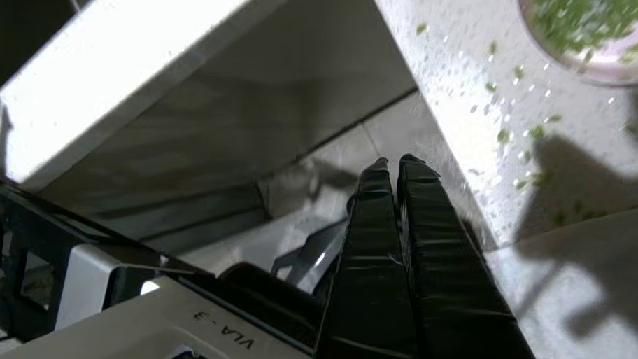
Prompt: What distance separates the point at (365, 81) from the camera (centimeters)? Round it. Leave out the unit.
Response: 76

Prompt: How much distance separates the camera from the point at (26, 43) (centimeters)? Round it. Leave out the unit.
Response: 72

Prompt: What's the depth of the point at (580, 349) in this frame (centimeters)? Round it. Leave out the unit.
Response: 29

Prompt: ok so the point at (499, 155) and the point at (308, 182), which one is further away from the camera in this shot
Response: point at (308, 182)

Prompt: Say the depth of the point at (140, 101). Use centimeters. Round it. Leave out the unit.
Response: 47

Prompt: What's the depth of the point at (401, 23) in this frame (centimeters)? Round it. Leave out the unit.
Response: 33

